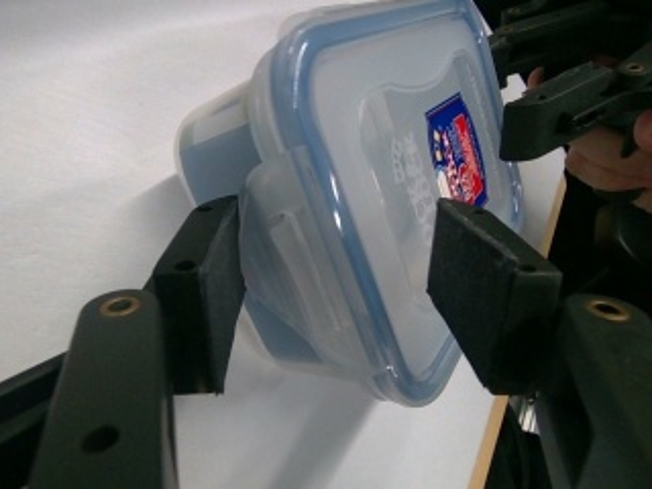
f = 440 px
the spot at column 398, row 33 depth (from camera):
11.8 cm.
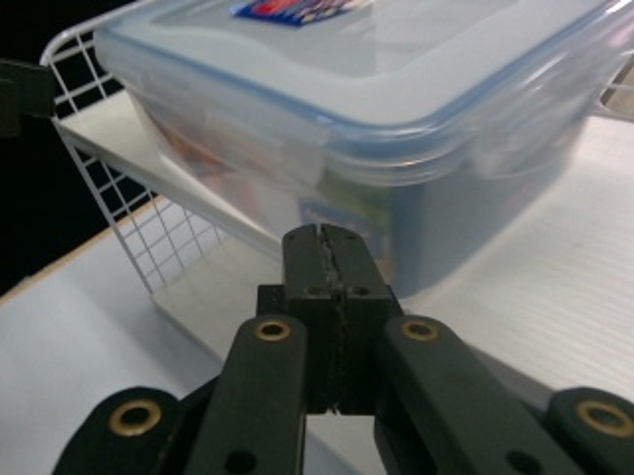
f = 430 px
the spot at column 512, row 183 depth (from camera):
15.2 cm.
